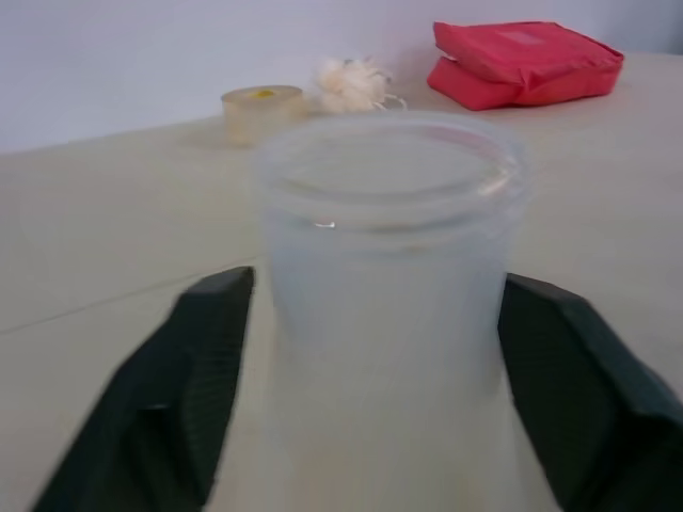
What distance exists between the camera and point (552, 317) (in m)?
0.073

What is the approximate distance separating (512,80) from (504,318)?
543mm

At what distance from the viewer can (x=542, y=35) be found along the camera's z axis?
63.7cm

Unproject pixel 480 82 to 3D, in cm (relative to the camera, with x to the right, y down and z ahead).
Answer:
(18.5, -23.3, 55.8)

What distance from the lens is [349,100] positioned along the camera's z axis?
0.565m

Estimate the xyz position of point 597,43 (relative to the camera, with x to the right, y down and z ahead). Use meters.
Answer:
(0.386, -0.325, 0.630)

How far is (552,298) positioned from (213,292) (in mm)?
62

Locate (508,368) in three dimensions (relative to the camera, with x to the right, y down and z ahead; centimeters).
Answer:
(3.5, 2.3, 8.8)

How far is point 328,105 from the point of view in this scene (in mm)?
567

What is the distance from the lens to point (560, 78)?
55.6 centimetres

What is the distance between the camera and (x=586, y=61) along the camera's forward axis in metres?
0.569

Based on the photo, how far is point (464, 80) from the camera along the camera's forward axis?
0.585 m

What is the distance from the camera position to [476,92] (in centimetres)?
56.6

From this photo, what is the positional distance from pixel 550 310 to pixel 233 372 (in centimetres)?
6.0

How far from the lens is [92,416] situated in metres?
0.063
